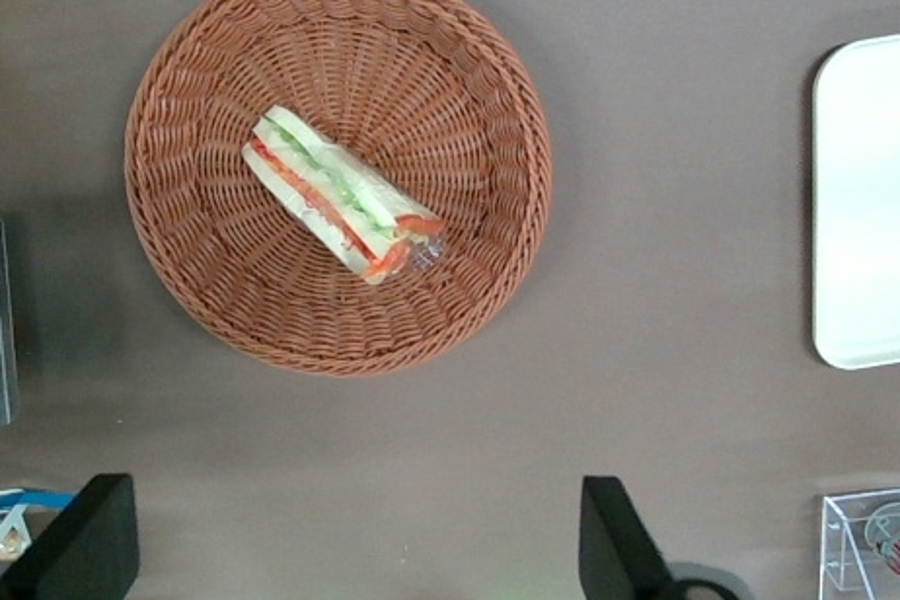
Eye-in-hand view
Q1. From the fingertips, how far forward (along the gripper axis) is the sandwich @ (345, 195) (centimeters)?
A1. Approx. 32.3 cm

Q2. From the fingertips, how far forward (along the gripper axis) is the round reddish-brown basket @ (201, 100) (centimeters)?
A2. Approx. 39.6 cm

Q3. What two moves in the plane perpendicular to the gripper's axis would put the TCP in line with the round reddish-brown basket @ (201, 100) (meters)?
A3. Left by 0.142 m and up by 0.092 m

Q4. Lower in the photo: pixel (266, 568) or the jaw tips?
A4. Pixel (266, 568)

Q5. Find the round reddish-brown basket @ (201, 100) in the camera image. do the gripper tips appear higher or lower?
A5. Lower

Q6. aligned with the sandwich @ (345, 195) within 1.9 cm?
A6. No

